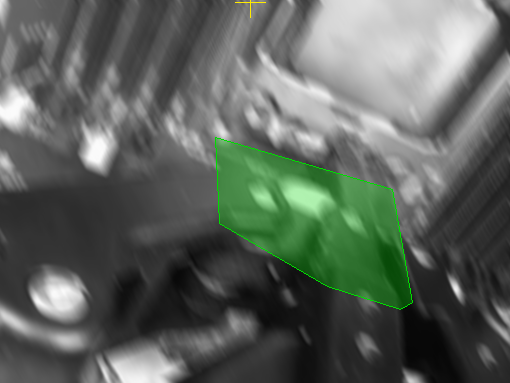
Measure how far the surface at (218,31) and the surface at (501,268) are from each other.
Best guess: 121 millimeters.
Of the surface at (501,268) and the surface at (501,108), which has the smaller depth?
The surface at (501,108).
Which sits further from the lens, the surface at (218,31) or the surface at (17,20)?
The surface at (218,31), it's more distant.
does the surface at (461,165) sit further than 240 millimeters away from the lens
No
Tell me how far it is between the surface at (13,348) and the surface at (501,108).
About 150 millimeters, straight-line.
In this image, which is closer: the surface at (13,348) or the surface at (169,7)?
The surface at (13,348) is nearer.
